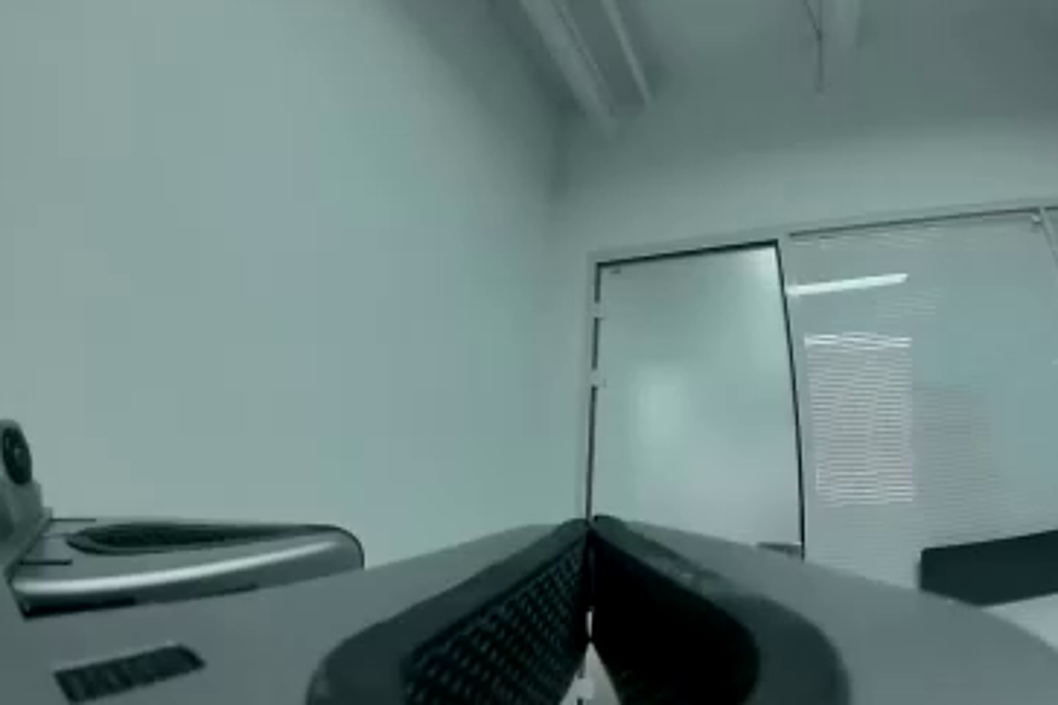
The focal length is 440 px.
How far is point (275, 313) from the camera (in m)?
0.976
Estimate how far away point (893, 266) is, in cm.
172.7
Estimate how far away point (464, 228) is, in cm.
174.7
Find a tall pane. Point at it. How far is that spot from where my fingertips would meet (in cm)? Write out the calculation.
Where the fingertips would meet: pixel (567, 507), depth ≈ 10.7 cm
Tall pane: pixel (695, 400), depth ≈ 187.2 cm
Forward = object depth - fingertip depth = 187.2 - 10.7 = 176.5 cm
Right of the fingertips ≈ 44.6 cm
Down from the fingertips ≈ 38.4 cm
Total distance = sqrt(forward^2 + right^2 + down^2) = sqrt(176.5^2 + 44.6^2 + 38.4^2) = 186.1 cm
